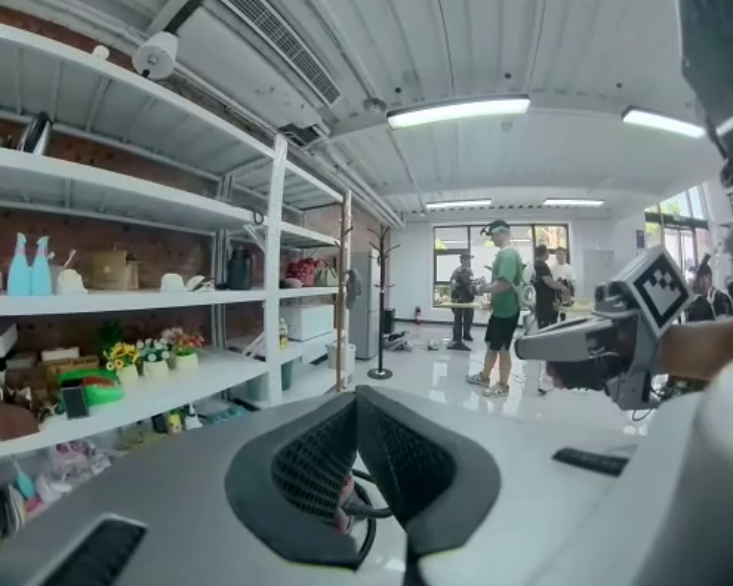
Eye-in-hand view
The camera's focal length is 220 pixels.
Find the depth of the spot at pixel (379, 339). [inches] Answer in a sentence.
The camera sees the spot at pixel (379, 339) at a depth of 100.4 inches.
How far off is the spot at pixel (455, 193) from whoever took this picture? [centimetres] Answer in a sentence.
Measured from the camera, the spot at pixel (455, 193) is 421.5 centimetres away.
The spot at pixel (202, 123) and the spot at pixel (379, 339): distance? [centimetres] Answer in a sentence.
The spot at pixel (202, 123) and the spot at pixel (379, 339) sit about 244.1 centimetres from each other.
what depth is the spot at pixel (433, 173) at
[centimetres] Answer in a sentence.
The z-distance from the camera to the spot at pixel (433, 173) is 333.9 centimetres.
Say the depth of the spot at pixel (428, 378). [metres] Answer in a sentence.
The z-distance from the camera to the spot at pixel (428, 378) is 2.439 metres.
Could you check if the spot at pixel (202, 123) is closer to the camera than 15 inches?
Nope.
